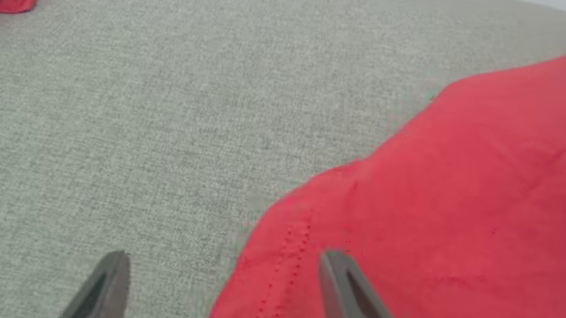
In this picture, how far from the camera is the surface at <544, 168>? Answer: 177 millimetres
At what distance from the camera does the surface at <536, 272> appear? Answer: 155 millimetres
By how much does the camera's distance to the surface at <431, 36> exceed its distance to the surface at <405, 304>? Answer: 145 millimetres
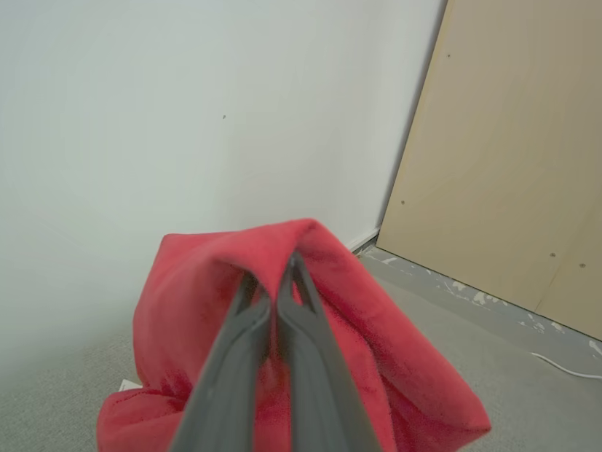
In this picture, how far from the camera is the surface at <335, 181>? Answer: 922 millimetres
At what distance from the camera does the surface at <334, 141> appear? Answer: 847 millimetres
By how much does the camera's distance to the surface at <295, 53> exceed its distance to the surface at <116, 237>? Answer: 159 millimetres
